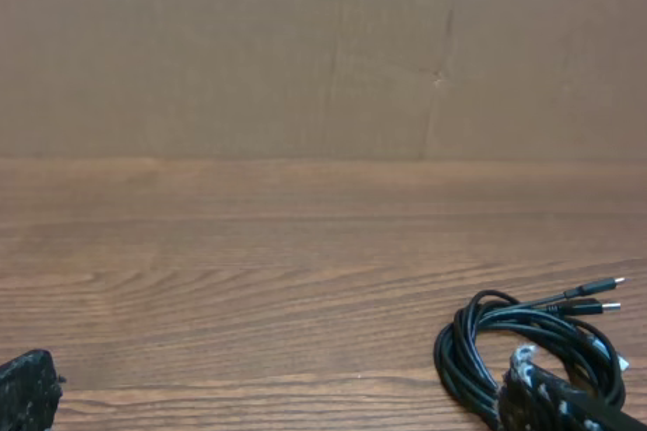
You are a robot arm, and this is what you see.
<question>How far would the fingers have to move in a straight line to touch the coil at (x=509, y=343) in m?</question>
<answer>About 0.309 m.</answer>
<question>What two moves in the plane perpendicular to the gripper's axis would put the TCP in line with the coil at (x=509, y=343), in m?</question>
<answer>Right: 0.170 m, then down: 0.166 m.</answer>
